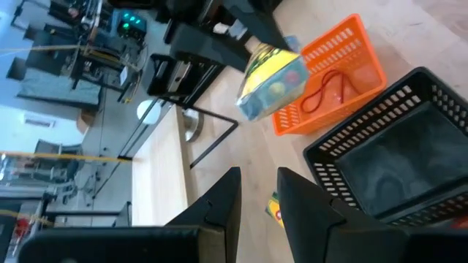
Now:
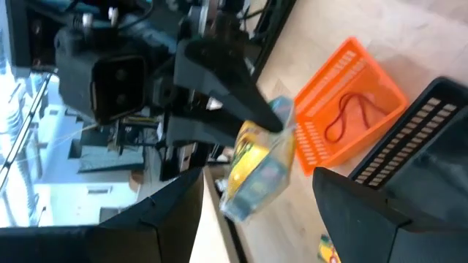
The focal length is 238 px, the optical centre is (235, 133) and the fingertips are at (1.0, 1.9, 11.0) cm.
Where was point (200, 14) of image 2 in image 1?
out of view
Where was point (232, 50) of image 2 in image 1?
out of view
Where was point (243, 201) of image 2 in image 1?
[257, 101]
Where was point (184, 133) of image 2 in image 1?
[191, 45]
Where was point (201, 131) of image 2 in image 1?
[209, 47]
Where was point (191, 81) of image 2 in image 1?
out of view
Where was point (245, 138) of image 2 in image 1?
[270, 47]
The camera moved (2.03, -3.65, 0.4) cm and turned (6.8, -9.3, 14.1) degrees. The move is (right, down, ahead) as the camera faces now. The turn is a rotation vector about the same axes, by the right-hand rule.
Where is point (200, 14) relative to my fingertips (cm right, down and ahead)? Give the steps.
Same point in image 1: out of view, so can't triangulate
Depth by eye ~ 15.9 cm
Right of the camera ~ -2.4 cm
Down from the camera ~ -8.1 cm
From the fingertips = (right, down, depth) - fingertips = (-2.4, -8.1, 15.9) - (1.0, 1.9, 11.0) = (-3.4, -10.0, 4.9) cm
Between the fingers? no
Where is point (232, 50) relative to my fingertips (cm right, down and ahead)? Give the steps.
Same point in image 1: out of view, so can't triangulate
Depth by eye ~ 16.9 cm
Right of the camera = (x - centre x) * depth / focal length = (232 - 235) * 16.9 / 238 = -0.2 cm
Down from the camera = (y - centre y) * depth / focal length = (50 - 133) * 16.9 / 238 = -5.9 cm
From the fingertips = (right, down, depth) - fingertips = (-0.2, -5.9, 16.9) - (1.0, 1.9, 11.0) = (-1.2, -7.8, 5.9) cm
Between the fingers? no
